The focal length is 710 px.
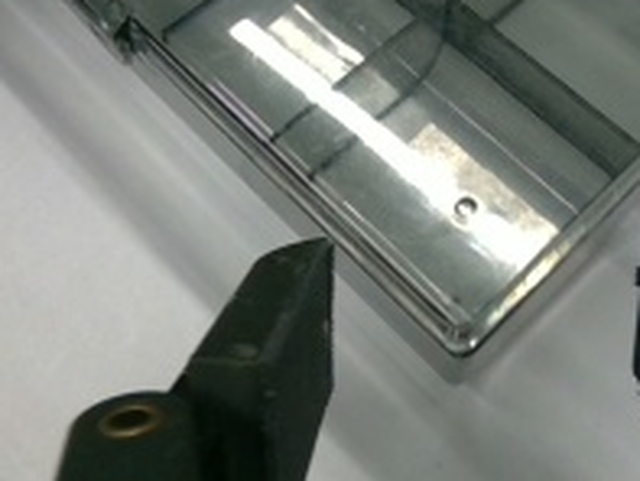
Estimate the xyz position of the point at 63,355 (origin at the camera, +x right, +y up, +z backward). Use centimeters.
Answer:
(-5.6, -2.6, -16.7)

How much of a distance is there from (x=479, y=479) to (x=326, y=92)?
0.329 ft

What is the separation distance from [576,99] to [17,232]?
0.13 meters

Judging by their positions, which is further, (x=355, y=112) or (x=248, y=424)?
(x=355, y=112)

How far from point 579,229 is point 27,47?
15.5cm

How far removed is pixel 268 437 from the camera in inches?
2.74

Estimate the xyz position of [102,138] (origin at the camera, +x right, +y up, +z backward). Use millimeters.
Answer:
(-53, 26, -187)

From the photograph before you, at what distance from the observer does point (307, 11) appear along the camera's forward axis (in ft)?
0.63

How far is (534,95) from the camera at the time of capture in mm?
160

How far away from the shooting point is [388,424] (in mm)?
150

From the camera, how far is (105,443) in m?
0.07

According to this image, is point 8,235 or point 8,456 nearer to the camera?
point 8,456

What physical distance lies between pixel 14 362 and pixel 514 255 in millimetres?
115

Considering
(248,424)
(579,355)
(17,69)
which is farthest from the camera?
(17,69)

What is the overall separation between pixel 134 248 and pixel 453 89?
0.282 ft

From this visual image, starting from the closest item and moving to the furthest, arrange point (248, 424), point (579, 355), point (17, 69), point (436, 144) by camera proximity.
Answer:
point (248, 424) < point (579, 355) < point (436, 144) < point (17, 69)

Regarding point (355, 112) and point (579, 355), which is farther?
point (355, 112)

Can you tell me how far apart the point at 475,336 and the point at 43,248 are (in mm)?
113

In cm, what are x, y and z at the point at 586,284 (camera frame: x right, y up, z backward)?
(6.1, -1.0, -15.4)

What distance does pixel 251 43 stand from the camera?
0.19m

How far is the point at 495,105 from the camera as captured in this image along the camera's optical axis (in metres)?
0.17

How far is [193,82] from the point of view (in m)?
0.14

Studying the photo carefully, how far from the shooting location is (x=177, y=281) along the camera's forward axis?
0.17 metres
